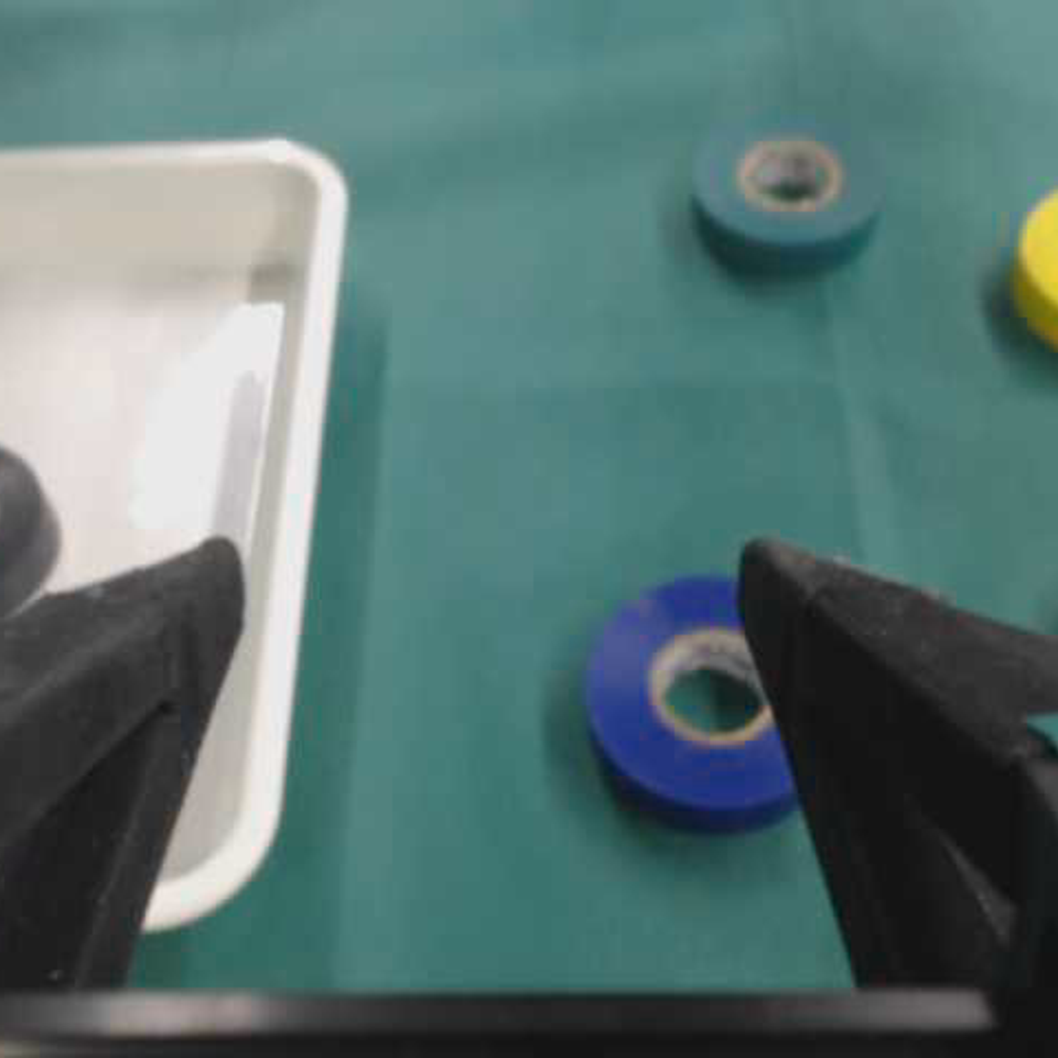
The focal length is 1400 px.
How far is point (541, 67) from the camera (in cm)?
59.7
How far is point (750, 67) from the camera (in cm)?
58.9
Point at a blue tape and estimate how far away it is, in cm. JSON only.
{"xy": [754, 236], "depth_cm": 50.9}
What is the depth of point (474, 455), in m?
0.48
